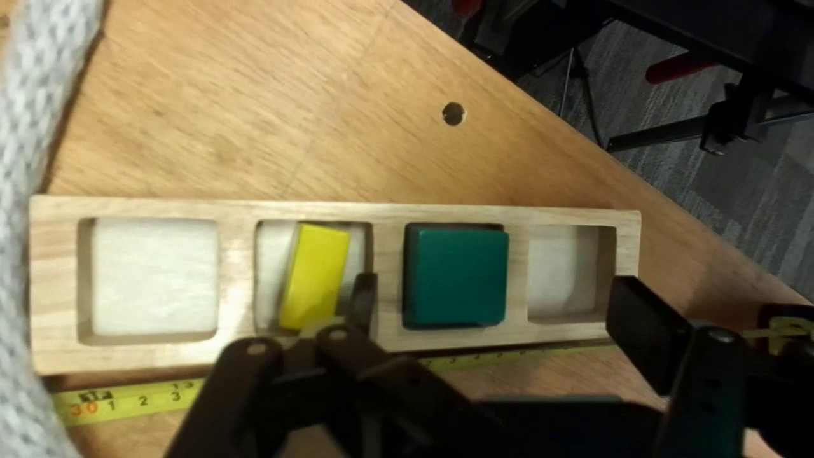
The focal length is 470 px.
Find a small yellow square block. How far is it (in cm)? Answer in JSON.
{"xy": [323, 242], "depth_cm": 14.9}
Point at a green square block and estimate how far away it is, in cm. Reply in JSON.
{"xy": [456, 253], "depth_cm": 15.9}
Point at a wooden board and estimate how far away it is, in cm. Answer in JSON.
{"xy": [125, 252], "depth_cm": 14.8}
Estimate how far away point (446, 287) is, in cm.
15.9
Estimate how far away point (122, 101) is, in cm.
15.2
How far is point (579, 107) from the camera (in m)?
1.190
